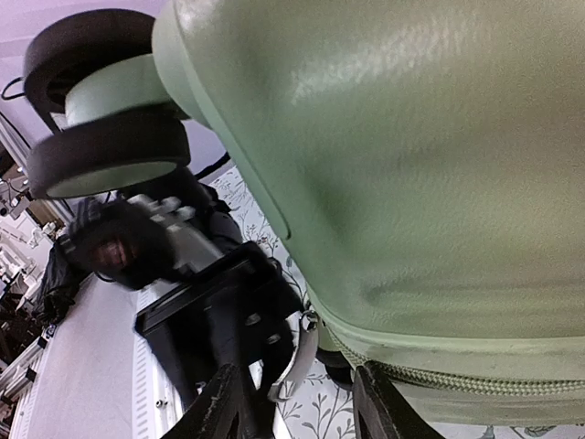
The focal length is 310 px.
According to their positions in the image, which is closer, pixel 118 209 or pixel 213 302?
pixel 118 209

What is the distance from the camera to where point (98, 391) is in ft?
1.097

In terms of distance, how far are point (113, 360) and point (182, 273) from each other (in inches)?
13.41

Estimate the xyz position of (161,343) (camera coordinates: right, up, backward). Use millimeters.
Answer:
(-71, -67, -148)

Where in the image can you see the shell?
[411, 165]

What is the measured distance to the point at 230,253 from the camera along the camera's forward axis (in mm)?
175

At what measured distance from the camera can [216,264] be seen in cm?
17.1

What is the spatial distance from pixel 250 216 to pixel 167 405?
12.43 inches

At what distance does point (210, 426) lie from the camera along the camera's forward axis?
0.201 ft

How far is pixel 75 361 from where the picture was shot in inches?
16.88

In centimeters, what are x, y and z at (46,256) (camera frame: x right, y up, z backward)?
(-107.0, -16.6, -104.2)

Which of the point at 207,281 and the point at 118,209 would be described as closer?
the point at 118,209

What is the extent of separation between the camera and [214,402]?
6.9cm

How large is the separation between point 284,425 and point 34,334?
0.879m

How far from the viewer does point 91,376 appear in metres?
0.372

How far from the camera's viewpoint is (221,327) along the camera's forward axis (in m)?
0.142

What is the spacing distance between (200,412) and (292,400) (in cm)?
18.5

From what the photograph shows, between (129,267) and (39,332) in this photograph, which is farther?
(39,332)
